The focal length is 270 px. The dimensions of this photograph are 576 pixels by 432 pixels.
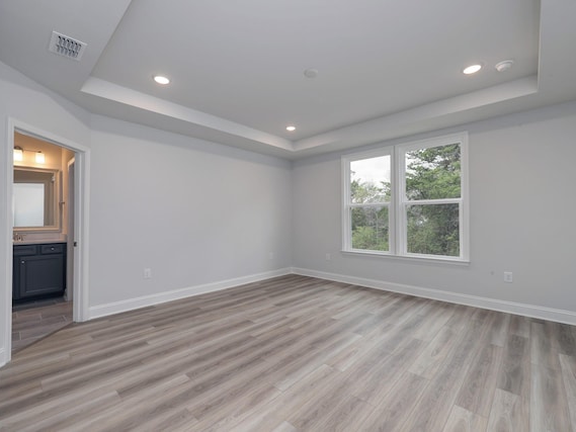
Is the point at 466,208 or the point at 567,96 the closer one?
the point at 567,96

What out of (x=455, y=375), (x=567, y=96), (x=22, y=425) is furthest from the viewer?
(x=567, y=96)

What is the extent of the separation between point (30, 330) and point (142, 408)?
2.23 m

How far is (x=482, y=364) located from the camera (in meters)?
2.29

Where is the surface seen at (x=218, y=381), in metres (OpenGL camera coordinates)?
(-0.53, -1.25, -2.04)

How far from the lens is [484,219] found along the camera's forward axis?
3.73m

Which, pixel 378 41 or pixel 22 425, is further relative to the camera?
pixel 378 41

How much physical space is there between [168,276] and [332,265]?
299 centimetres

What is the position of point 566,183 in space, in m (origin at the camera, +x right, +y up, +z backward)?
(3.24, 0.38, -3.21)

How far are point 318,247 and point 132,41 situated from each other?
4408mm

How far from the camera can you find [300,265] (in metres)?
5.96

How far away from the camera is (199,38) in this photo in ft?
7.59

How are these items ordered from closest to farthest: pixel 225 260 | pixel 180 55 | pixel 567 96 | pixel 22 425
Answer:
1. pixel 22 425
2. pixel 180 55
3. pixel 567 96
4. pixel 225 260

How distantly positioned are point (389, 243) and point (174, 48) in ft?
13.2

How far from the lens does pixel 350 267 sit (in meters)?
5.13

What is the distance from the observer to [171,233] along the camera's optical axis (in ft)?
13.4

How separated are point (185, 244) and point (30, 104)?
7.88 ft

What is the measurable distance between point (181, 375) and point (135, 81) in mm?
2984

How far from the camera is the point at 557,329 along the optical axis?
9.86ft

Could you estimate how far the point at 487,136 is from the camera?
3714 millimetres

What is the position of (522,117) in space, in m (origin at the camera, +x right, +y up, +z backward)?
(2.96, 1.24, -3.47)

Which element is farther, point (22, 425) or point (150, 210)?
point (150, 210)

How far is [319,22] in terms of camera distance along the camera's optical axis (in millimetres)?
2133
